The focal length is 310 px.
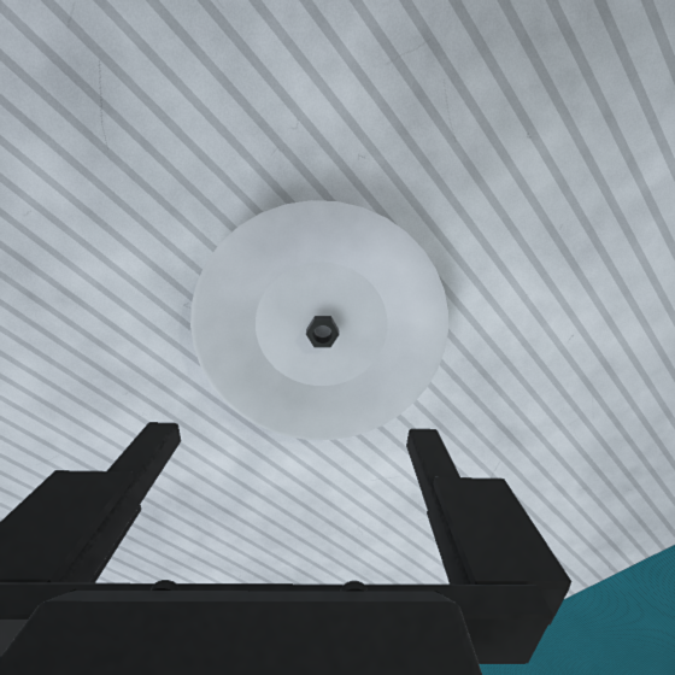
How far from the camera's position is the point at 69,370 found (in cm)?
22.0

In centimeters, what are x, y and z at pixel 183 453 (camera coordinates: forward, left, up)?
(25.3, 12.7, -9.6)

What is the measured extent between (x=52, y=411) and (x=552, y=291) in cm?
37.5

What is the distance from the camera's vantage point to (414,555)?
315mm

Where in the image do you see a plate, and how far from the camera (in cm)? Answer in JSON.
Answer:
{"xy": [300, 285], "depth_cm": 19.9}

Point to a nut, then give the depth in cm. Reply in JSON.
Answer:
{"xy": [322, 340], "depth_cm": 20.8}

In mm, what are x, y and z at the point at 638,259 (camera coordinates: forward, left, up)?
(205, -201, 52)

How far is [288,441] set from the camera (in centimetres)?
25.2

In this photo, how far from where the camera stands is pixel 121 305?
0.667ft

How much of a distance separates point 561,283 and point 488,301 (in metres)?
0.049

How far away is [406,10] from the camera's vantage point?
0.498 ft

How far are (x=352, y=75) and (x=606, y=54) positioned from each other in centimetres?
13.4

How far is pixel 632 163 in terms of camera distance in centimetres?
18.2

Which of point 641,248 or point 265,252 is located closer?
point 265,252

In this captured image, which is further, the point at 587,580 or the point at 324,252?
the point at 587,580

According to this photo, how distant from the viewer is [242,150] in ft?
0.564

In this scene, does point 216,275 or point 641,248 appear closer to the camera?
point 216,275

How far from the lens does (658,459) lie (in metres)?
0.277
